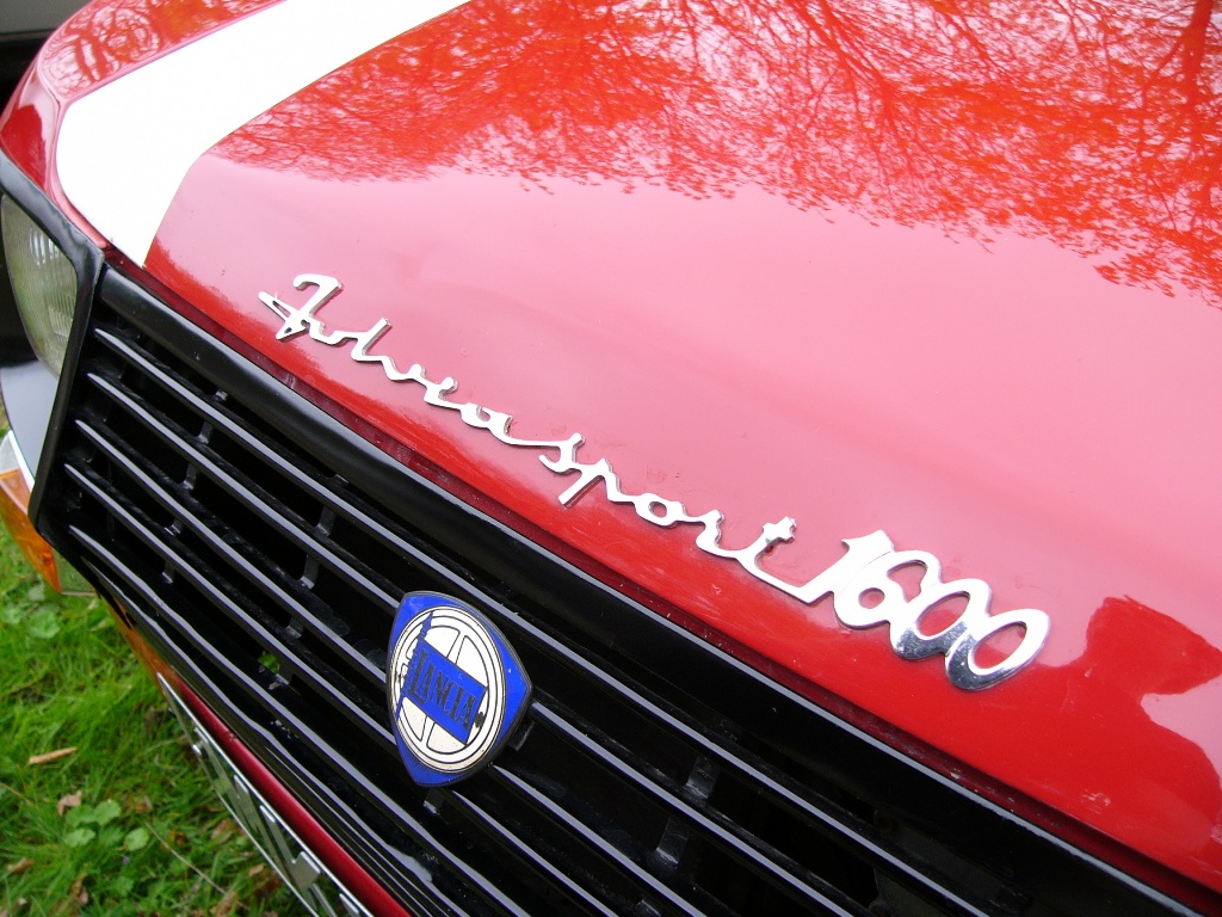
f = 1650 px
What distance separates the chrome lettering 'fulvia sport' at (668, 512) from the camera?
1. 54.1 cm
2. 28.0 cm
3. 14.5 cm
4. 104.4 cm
1
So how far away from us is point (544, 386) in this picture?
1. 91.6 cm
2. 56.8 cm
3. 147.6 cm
2
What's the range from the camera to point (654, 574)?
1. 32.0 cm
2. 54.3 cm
2
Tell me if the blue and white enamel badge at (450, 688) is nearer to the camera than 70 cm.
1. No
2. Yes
2
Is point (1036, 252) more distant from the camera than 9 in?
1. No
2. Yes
2
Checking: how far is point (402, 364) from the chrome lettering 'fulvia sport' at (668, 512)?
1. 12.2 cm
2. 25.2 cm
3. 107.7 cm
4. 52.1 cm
1
